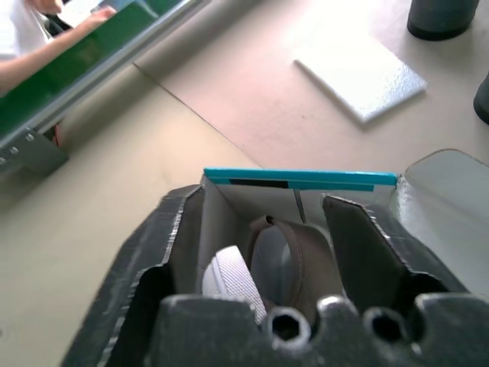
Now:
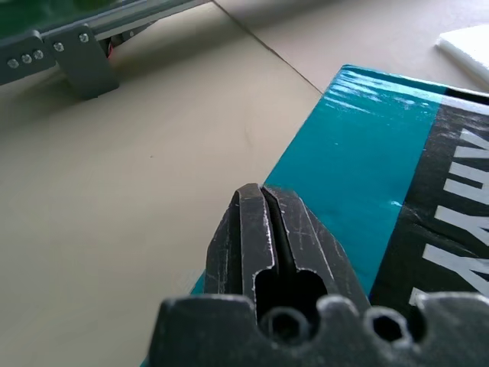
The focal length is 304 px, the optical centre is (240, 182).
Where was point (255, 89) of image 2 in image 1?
[168, 134]
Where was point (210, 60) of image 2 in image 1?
[132, 117]
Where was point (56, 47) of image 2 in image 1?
[12, 152]
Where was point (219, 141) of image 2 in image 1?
[148, 186]
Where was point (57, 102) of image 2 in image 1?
[27, 183]
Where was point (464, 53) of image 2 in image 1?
[312, 65]
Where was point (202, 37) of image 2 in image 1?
[123, 96]
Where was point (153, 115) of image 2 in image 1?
[99, 177]
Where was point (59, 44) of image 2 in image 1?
[14, 148]
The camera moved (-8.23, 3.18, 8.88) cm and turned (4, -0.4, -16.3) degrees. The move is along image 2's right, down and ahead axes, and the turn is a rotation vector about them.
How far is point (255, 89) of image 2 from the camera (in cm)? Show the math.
Match in image 1: (168, 134)
Lens distortion: small
Without the rotation = (168, 134) rotated by (-4, 0.4, 16.3) degrees = (184, 138)
Parallax in x = 184 - 255 = -71 px
Pixels from centre = 184 - 240 = -56 px
Depth = (focal length · move right - pixels from centre · move ahead) / parallax = (304 · (-8.23) - (-56) · 8.88) / (-71) = (-2501.92 - (-497.28)) / (-71) = -2004.64 / (-71) = 28.2 cm
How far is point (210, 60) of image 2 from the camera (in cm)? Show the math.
Match in image 1: (132, 117)
Lens distortion: small
Without the rotation = (132, 117) rotated by (-4, 0.4, 16.3) degrees = (155, 112)
Parallax in x = 155 - 210 = -55 px
Pixels from centre = 155 - 240 = -85 px
Depth = (focal length · move right - pixels from centre · move ahead) / parallax = (304 · (-8.23) - (-85) · 8.88) / (-55) = (-2501.92 - (-754.8)) / (-55) = -1747.12 / (-55) = 31.8 cm
